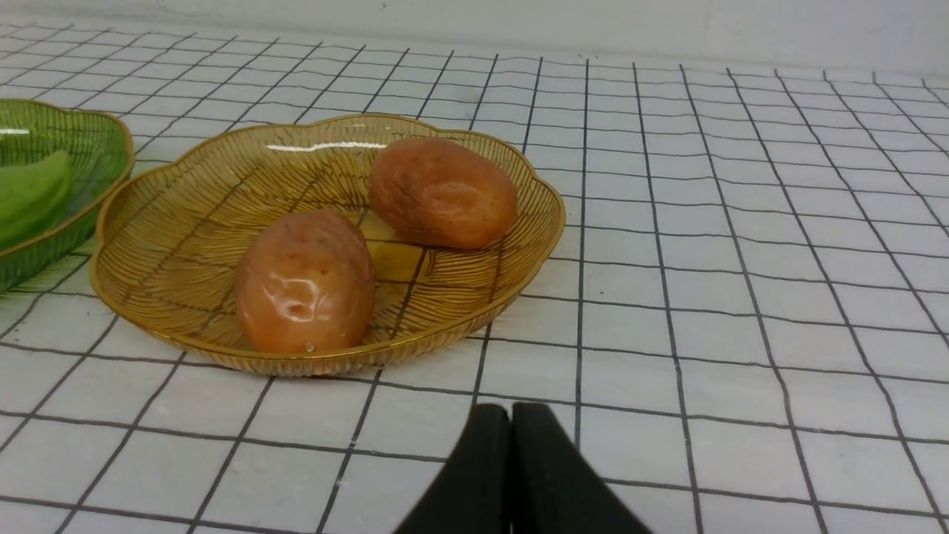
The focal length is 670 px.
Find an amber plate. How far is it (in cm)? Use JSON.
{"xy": [182, 217], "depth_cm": 42.6}
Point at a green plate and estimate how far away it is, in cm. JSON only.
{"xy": [44, 128], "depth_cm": 49.5}
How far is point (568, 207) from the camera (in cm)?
47.2
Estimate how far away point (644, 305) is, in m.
0.382
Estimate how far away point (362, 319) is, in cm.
31.3
